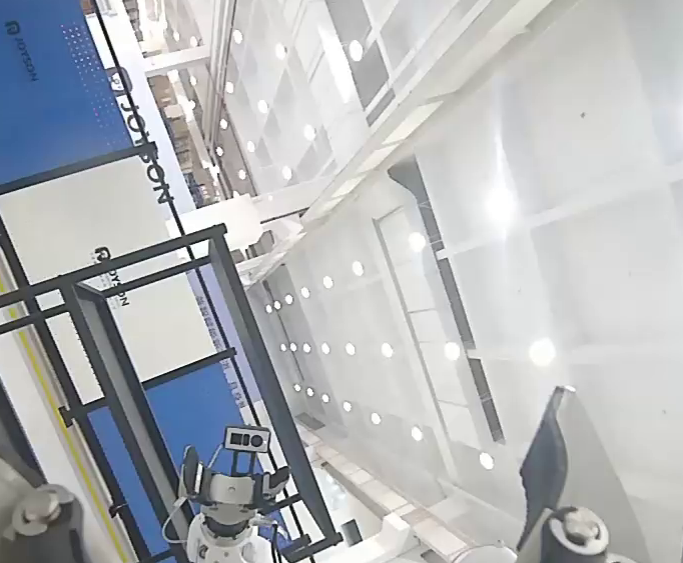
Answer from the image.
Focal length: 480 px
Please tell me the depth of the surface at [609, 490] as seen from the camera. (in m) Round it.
0.09 metres

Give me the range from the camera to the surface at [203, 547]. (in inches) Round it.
24 inches

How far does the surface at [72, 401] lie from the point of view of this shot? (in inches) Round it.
112 inches

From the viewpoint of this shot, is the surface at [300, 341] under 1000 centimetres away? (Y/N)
Y

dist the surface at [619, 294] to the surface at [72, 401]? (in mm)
4518 millimetres

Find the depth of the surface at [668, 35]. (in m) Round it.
3.95 metres

